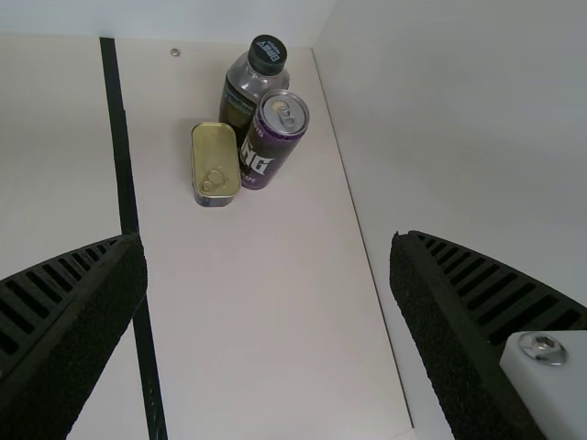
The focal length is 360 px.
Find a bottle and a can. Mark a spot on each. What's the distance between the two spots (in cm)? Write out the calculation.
Bottle: at (258, 72), depth ≈ 38.3 cm
Can: at (282, 115), depth ≈ 37.3 cm
Difference across the image ≈ 5.5 cm
Depth difference = 38.3 - 37.3 = 1.0 cm
Straight-line distance = sqrt(difference across the image^2 + depth difference^2) = sqrt(5.5^2 + 1.0^2) = 5.6 cm
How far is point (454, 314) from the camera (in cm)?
7.6
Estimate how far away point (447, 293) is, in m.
0.082
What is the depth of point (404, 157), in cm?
44.2
